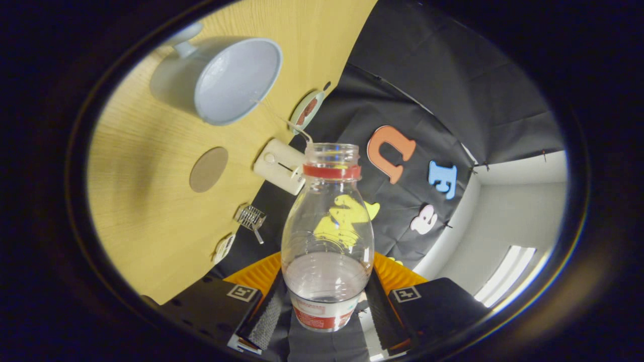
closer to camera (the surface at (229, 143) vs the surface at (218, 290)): surface at (218, 290)
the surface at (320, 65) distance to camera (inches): 14.6
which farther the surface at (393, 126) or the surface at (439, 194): surface at (439, 194)
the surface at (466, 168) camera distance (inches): 42.8
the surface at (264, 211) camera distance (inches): 31.6
